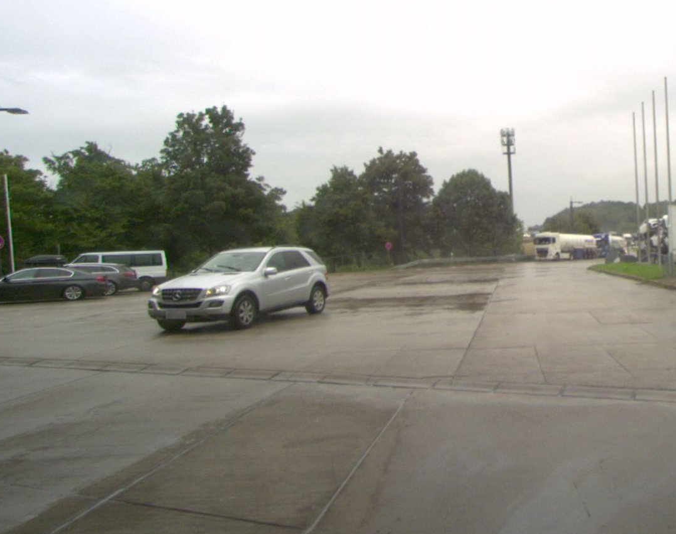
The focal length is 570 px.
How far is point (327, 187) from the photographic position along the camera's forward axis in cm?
5759

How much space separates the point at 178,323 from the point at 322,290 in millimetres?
4208

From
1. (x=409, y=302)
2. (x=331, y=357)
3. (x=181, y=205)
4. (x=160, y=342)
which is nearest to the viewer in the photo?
(x=331, y=357)

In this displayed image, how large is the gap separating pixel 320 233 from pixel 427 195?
11.8m

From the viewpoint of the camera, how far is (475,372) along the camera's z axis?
744cm

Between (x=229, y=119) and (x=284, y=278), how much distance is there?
37.2 metres

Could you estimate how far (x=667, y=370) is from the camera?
6.51 meters

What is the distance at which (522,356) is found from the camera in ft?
27.1

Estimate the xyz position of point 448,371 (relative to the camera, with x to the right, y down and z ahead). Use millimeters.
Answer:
(1492, 1419, 7713)

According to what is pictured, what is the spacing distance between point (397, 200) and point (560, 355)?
54568 mm

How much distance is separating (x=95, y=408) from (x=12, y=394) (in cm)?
199

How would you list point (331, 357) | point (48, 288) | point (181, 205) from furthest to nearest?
point (181, 205) → point (48, 288) → point (331, 357)

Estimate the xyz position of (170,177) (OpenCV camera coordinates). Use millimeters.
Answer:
(-10825, -6311, 46302)

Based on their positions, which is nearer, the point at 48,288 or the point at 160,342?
the point at 160,342

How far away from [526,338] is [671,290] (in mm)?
10221

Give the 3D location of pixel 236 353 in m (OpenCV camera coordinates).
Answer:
(-1.52, 1.45, 10.75)

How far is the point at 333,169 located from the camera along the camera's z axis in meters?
58.9

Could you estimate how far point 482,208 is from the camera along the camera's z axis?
203 feet

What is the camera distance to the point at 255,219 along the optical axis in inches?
1926

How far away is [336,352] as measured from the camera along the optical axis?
10.1 meters

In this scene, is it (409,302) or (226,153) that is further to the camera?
(226,153)

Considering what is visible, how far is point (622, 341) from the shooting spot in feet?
28.8
